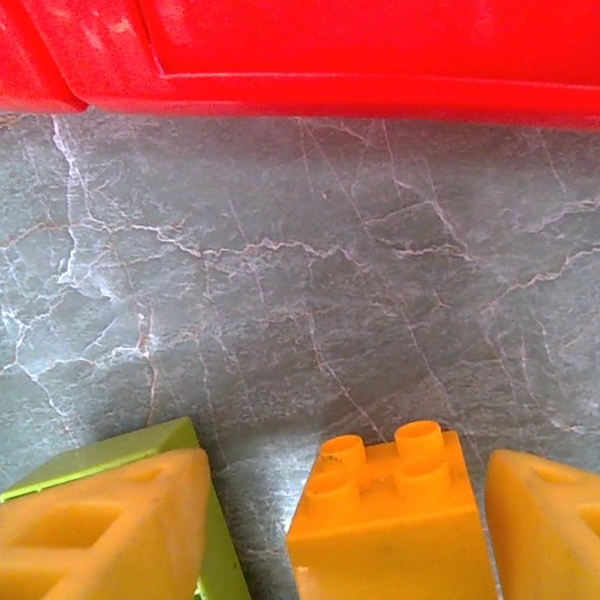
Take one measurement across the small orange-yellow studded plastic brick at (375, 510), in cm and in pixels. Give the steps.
Real size ≈ 3.0 cm
Edges: (296, 510), (478, 510)
Size in pixels = 478 - 296 = 182 px
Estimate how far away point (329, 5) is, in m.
0.063
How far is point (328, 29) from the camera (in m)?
0.065
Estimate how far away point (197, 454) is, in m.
0.085
